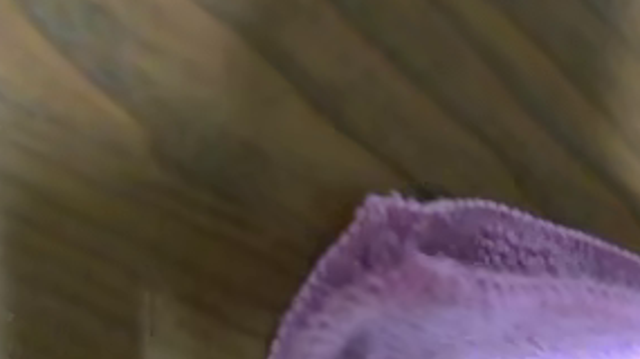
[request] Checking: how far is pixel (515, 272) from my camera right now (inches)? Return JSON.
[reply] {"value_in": 5.7}
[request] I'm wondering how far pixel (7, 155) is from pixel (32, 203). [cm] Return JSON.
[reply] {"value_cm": 0.8}
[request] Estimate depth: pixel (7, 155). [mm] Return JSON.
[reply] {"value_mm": 105}
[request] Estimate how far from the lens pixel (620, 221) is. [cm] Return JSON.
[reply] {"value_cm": 15.4}
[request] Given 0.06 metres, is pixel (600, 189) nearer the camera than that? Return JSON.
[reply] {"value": false}
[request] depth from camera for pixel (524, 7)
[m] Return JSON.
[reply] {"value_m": 0.137}
